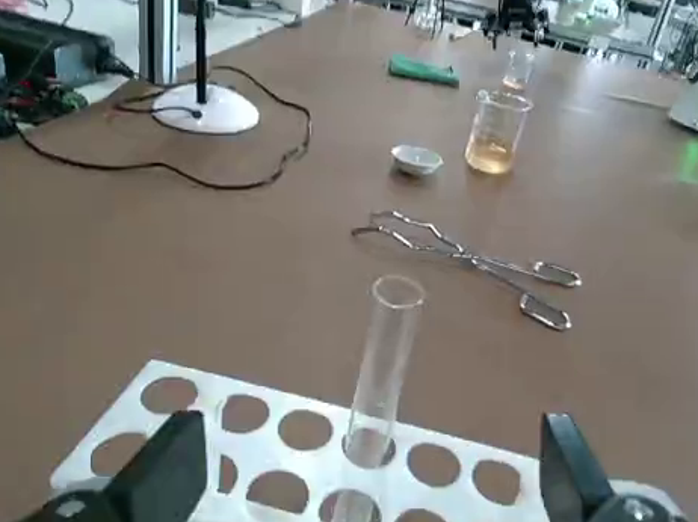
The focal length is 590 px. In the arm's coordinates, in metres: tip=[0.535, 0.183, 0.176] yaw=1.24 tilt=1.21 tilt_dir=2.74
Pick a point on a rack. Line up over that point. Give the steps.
Rack: at (262, 457)
Going straight down, the gripper lands: below the picture
Offset right in the picture ≈ -0.038 m
Offset up in the picture ≈ 0.047 m
Picture right, in the arm's axes = (cos(yaw), sin(yaw)) = (cos(1.24), sin(1.24)) = (0.325, 0.946)
Picture up, in the arm's axes = (-sin(yaw), cos(yaw)) = (-0.946, 0.325)
Move = offset right * picture right + offset up * picture up = -0.038 * (0.325, 0.946) + 0.047 * (-0.946, 0.325) = (-0.057, -0.021) m
Target = tip + move = (0.535, 0.183) + (-0.057, -0.021) = (0.478, 0.162) m
Distance to move = sqrt((-0.057)^2 + (-0.021)^2) = 0.061 m
Already lined up (within 0.02 m)? 0.061 >= 0.02, so no
